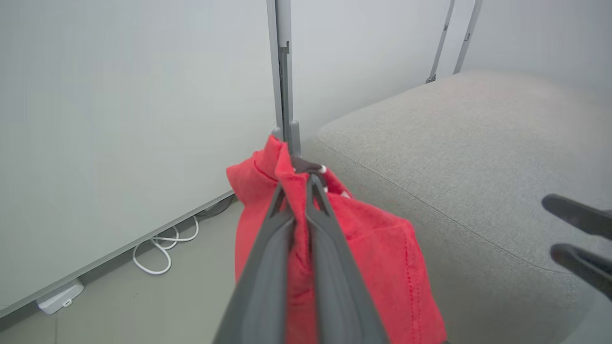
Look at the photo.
Question: Tell me the distance from the viewpoint to the spot at pixel <472, 173>. Measure in cm.
Answer: 38.4

Question: Say whether the spot at pixel <313, 151> is located less than 120 centimetres from the camera that shot this. True or false?
Answer: True

Question: How far does the spot at pixel <55, 210> sit from the spot at pixel <472, 173>, in cm?
Answer: 82.2

Question: need distance the spot at pixel <229, 41> to the spot at pixel <313, 151>
Measure in cm.
Answer: 34.2

Question: How far from the camera would you say the spot at pixel <134, 138> is, in cm?
Answer: 51.6

Question: How far off is the spot at pixel <201, 82> from whoever took this picture, in cm?
Answer: 56.2

Question: Can you measure the spot at pixel <175, 77> to the spot at pixel <201, 82>, in cm?
Answer: 5.9

Question: Guess how far the spot at pixel <175, 77> is from the lens. Measure in cm.
Answer: 51.9

